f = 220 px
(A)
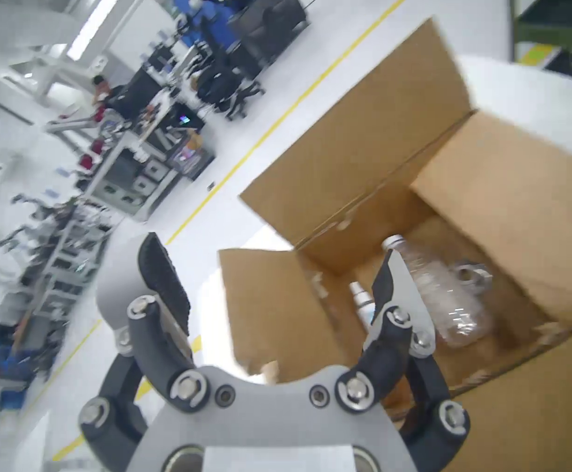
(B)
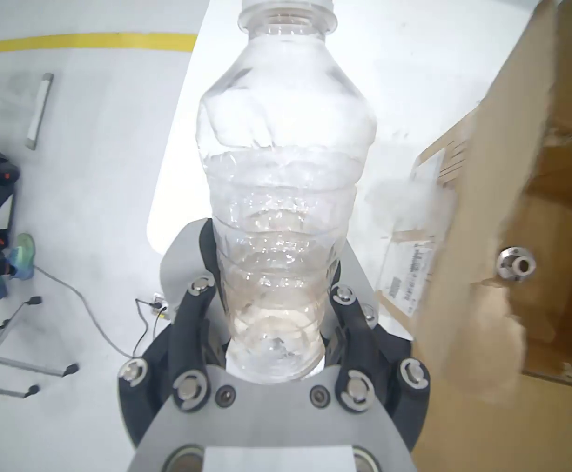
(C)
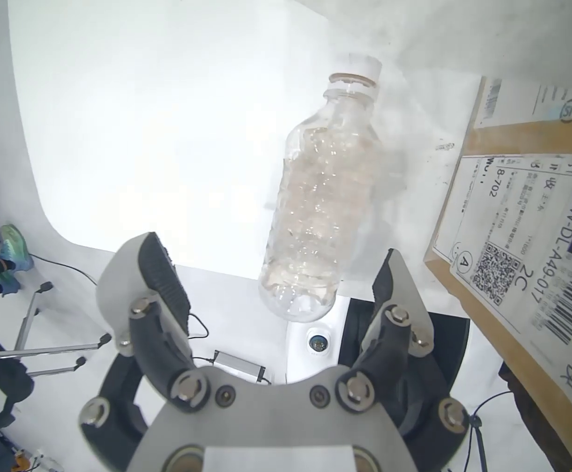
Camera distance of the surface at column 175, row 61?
About 0.18 m.
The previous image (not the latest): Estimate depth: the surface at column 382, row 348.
The surface at column 382, row 348 sits about 0.08 m away.
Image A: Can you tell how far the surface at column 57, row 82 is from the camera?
4.14 m or so.
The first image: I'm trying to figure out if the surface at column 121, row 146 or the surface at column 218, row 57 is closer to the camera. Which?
The surface at column 218, row 57 is nearer.
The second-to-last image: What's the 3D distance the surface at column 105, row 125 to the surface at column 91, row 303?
The distance is about 0.98 m.
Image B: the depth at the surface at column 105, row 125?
About 1.12 m from the camera.
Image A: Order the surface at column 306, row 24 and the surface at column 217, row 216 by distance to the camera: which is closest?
That's the surface at column 217, row 216.
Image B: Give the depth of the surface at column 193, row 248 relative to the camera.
Roughly 0.10 m.
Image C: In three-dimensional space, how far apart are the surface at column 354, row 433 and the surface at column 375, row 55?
About 0.21 m, straight-line.
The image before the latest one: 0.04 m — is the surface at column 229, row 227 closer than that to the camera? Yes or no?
No.
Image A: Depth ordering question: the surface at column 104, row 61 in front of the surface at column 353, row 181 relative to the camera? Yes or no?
No.
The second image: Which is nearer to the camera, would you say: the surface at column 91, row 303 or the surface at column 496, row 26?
The nearer one is the surface at column 496, row 26.
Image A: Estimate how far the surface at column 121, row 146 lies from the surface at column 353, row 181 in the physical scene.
Best guess: 3.31 m.
